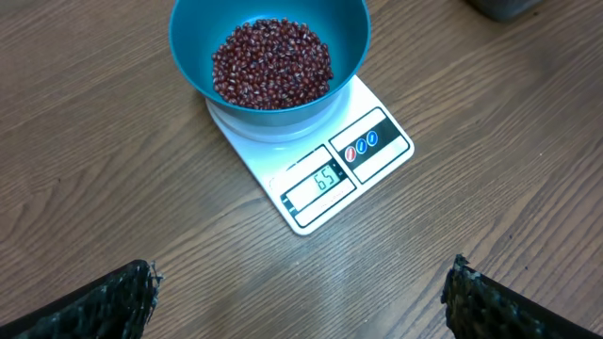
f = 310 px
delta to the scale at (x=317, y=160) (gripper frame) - 14 mm right; 52 mm down; 206 mm forward
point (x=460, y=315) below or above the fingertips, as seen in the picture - below
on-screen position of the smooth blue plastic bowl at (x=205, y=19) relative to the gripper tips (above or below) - above
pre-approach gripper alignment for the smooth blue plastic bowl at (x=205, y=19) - 92 mm left; 74 mm up
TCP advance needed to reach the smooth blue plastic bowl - 252 mm
